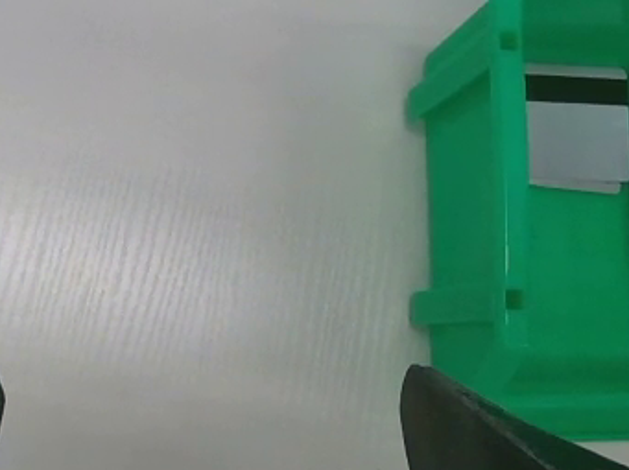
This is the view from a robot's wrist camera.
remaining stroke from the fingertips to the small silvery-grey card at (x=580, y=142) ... 18 centimetres
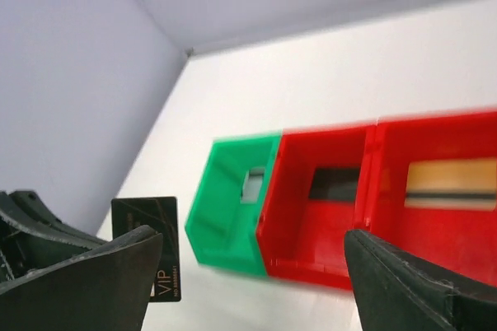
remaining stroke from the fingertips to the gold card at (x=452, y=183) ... 15 centimetres
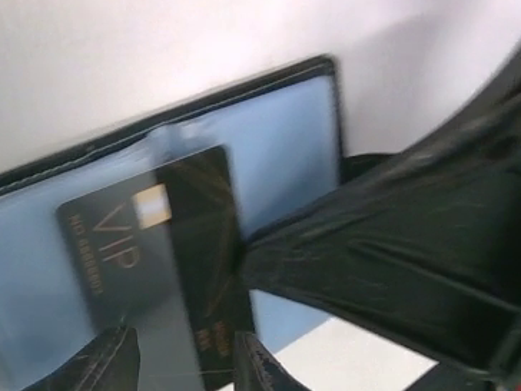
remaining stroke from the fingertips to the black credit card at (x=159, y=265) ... 3 centimetres
